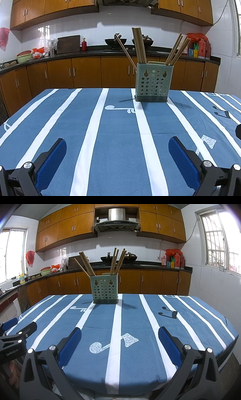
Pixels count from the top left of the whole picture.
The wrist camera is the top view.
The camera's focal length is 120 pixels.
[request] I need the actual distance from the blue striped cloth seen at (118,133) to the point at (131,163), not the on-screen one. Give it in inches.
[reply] 4 in or so.
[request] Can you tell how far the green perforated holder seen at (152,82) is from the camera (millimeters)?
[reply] About 441 mm from the camera.
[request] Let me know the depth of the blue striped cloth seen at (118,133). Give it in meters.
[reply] The depth is 0.29 m.
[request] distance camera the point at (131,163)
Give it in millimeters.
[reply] Looks like 210 mm.
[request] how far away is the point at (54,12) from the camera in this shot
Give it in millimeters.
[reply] Close to 1350 mm.
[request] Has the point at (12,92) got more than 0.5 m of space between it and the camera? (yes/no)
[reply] Yes
